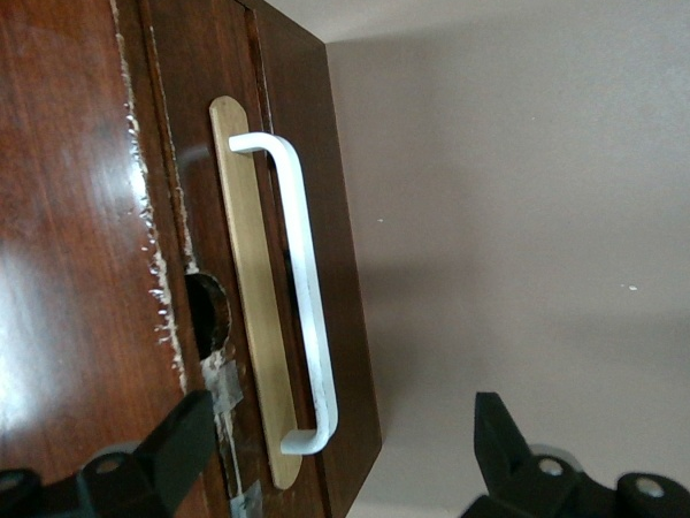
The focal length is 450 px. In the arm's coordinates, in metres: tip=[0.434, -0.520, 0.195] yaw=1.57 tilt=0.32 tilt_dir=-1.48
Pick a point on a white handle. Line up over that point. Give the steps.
White handle: pixel (300, 442)
Going straight down, the gripper lands at: (440, 294)
Offset right in the image ≈ -0.047 m
Offset up in the image ≈ -0.048 m
Image right, in the arm's axes = (cos(yaw), sin(yaw)) = (cos(1.57), sin(1.57)) = (0.001, 1.000)
Image up, in the arm's axes = (-sin(yaw), cos(yaw)) = (-1.000, 0.001)
Move = offset right × image right + offset up × image up = -0.047 × (0.001, 1.000) + (-0.048) × (-1.000, 0.001) = (0.048, -0.047) m
Goal = tip + move = (0.434, -0.520) + (0.048, -0.047) = (0.482, -0.567) m
Length of the move = √(0.048² + (-0.047)²) = 0.067 m
Lined up before moving (within 0.02 m)? 0.067 ≥ 0.02, so no
